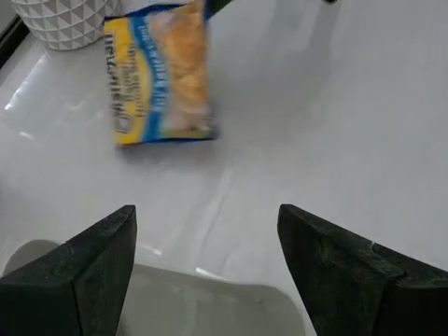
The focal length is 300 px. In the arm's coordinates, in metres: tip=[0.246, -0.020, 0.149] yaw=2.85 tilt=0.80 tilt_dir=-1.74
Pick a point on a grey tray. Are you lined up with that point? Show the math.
Grey tray: pixel (189, 289)
Going straight down, the gripper lands at: (219, 275)
Error right in the picture: about -0.026 m
Error up in the picture: about -0.011 m
Picture right, in the arm's axes = (cos(yaw), sin(yaw)) = (cos(2.85), sin(2.85)) = (-0.958, 0.287)
Picture up, in the arm's axes = (-sin(yaw), cos(yaw)) = (-0.287, -0.958)
Move = error right * picture right + error up * picture up = -0.026 * (-0.958, 0.287) + (-0.011) * (-0.287, -0.958) = (0.028, 0.003) m
Goal = tip + move = (0.246, -0.020) + (0.028, 0.003) = (0.274, -0.017) m
Length of the move = sqrt(0.028^2 + 0.003^2) = 0.028 m
Lined up (within 0.02 m)? 0.028 >= 0.02, so no
